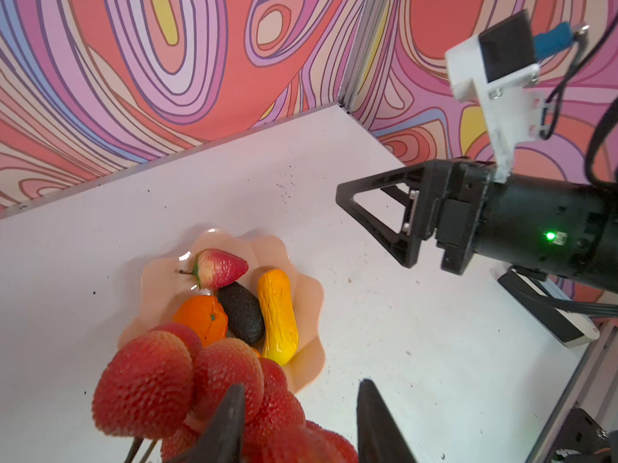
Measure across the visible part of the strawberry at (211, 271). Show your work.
True size ≈ 5.9 cm
Edge pixels: (197, 285), (230, 254)
Size in pixels = √((230 − 197)² + (285 − 254)²) = 45 px
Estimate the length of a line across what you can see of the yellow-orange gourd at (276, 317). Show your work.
True size ≈ 4.1 cm
Edge pixels: (263, 318), (294, 316)
Size in pixels = √((294 − 263)² + (318 − 316)²) = 31 px
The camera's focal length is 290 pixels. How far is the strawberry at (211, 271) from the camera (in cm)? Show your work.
Depth = focal length × true size ÷ size in pixels = 290 × 5.9 ÷ 45 = 38.0 cm
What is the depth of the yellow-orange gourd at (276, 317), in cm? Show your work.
Depth = focal length × true size ÷ size in pixels = 290 × 4.1 ÷ 31 = 38.4 cm
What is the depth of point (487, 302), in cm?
51.7
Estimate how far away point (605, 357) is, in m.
0.495
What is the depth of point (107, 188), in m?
0.513
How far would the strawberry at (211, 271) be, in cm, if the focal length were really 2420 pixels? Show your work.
Depth = focal length × true size ÷ size in pixels = 2420 × 5.9 ÷ 45 = 317.3 cm
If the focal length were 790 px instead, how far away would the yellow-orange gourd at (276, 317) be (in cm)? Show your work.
Depth = focal length × true size ÷ size in pixels = 790 × 4.1 ÷ 31 = 104.5 cm
